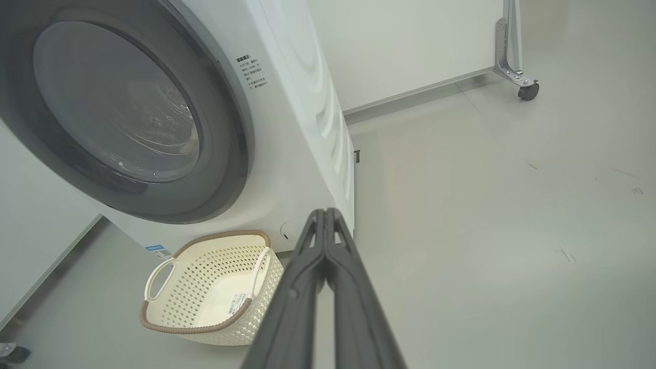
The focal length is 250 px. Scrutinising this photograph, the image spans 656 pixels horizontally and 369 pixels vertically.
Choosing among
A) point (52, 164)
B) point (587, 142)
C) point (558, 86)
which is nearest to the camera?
point (52, 164)

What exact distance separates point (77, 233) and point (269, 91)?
139.9 cm

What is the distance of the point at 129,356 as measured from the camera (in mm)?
663

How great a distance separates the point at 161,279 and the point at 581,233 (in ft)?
3.108

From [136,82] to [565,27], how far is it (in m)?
1.834

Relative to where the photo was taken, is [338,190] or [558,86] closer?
[338,190]

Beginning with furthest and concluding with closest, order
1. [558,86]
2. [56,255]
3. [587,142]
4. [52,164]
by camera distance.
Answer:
[56,255] → [558,86] → [587,142] → [52,164]

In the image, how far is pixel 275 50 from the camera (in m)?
0.374

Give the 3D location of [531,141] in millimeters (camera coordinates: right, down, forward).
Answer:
(597, -186, 727)

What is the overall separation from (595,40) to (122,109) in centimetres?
173.1

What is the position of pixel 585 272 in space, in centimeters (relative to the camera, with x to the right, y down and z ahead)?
(47.4, 12.5, 44.7)

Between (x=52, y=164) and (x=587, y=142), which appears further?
(x=587, y=142)

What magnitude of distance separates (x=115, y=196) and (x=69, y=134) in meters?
0.147

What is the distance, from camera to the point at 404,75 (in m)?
1.001

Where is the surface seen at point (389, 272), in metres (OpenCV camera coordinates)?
(0.143, 0.157, 0.587)

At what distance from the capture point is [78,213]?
1196mm

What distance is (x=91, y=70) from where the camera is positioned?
17.69 inches

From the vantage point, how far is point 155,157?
57.9 centimetres

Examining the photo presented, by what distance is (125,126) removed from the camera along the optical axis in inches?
21.32

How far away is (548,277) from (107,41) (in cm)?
86.9

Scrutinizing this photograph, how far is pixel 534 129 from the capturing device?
0.755 meters

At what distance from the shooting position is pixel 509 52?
3.055ft

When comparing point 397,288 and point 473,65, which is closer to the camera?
point 397,288
